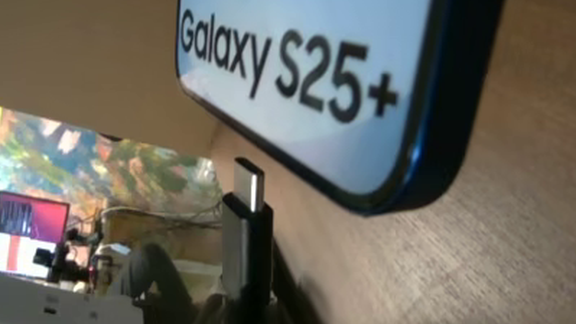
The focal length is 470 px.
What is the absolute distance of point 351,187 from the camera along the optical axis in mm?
53

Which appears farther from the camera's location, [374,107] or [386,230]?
[386,230]

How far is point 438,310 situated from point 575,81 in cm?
15.9

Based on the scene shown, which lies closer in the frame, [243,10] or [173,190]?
[243,10]

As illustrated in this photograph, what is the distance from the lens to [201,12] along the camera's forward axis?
8.9 cm

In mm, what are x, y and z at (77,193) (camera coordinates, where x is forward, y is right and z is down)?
(2717, -1260, 186)

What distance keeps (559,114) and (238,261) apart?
0.237 m

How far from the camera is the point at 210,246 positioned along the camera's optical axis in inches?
111.83

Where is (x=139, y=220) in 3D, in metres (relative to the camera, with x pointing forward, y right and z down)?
(2.758, -0.892, 0.349)

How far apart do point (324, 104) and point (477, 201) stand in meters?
0.272

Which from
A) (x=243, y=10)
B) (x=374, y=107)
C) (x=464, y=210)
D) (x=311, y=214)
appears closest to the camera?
(x=374, y=107)

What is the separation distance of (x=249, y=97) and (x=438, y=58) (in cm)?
3.6

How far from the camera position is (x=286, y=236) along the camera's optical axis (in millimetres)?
529

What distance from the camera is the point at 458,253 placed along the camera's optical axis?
0.308 meters

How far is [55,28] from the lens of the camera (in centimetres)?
72.3

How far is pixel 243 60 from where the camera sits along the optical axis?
0.074 meters

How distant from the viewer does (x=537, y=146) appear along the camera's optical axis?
273mm

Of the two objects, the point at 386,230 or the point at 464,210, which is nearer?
the point at 464,210

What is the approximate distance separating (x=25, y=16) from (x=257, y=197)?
30.44 inches

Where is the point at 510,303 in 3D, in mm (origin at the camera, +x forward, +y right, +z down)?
(268, 122, 77)

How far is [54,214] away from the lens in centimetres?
257.0

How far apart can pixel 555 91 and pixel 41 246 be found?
2.775m

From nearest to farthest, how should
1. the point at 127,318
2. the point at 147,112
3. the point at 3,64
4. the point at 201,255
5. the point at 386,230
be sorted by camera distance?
the point at 127,318
the point at 386,230
the point at 3,64
the point at 147,112
the point at 201,255
